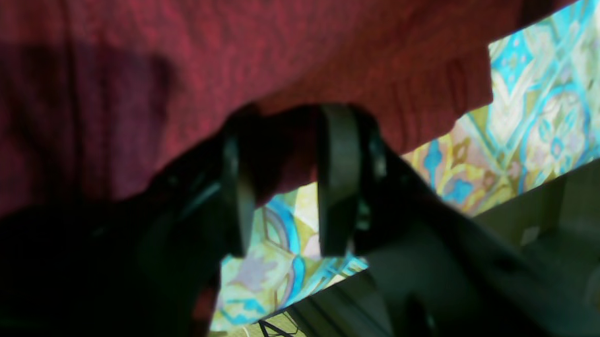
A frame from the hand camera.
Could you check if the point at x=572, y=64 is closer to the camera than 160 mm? no
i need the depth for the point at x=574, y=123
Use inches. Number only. 9.6
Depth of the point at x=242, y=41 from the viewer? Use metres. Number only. 0.101
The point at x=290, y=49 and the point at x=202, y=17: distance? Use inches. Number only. 1.1
